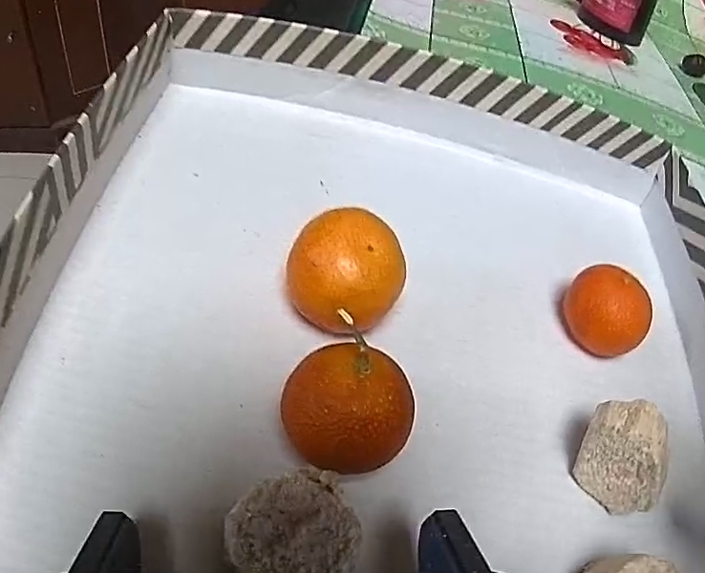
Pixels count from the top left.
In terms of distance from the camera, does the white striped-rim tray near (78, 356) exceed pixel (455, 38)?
no
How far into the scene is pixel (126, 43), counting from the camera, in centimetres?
Looks like 130.3 centimetres.
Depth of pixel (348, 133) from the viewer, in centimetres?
Pixel (348, 133) sits about 23.1 centimetres away.
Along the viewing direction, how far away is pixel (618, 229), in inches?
Looks like 9.2 inches.
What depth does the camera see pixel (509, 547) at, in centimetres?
I'd say 13.7 centimetres.
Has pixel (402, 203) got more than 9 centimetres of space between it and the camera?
yes
